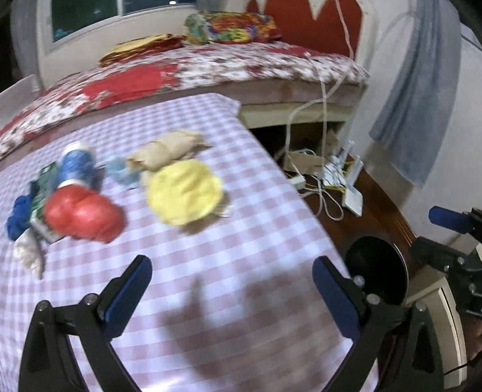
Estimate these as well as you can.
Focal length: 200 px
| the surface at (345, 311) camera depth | 6.9 centimeters |
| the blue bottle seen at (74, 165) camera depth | 20.5 centimeters |
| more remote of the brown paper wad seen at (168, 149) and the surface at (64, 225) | the brown paper wad seen at (168, 149) |
